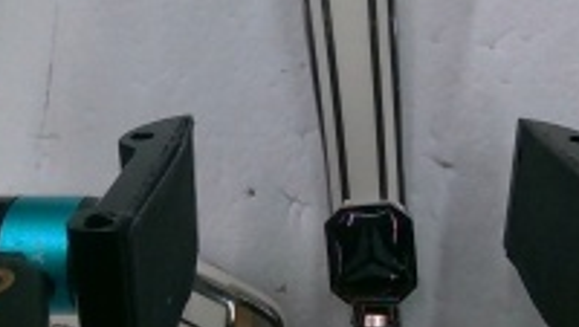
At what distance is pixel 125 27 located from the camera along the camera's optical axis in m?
0.135

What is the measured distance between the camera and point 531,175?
92mm

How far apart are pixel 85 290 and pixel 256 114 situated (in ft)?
0.215

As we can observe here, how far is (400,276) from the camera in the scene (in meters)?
0.116

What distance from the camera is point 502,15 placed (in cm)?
12.2

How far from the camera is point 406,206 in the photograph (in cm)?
12.1

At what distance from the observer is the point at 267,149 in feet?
0.425

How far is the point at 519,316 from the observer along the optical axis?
12.1 centimetres

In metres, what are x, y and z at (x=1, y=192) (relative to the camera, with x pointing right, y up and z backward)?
(-0.064, -0.006, -0.139)

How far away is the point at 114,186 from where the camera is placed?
0.079 metres

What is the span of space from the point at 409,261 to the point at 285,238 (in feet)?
0.086

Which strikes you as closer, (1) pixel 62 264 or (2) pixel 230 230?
(1) pixel 62 264

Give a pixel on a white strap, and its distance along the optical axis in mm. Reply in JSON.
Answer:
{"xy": [345, 4], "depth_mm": 118}

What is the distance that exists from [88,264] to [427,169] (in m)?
0.074

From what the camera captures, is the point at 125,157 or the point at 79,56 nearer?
the point at 125,157

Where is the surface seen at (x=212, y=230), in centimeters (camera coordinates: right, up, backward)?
(-1.6, -1.4, -13.1)

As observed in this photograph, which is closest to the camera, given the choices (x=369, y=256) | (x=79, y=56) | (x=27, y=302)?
(x=27, y=302)

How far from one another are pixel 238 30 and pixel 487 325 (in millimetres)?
77
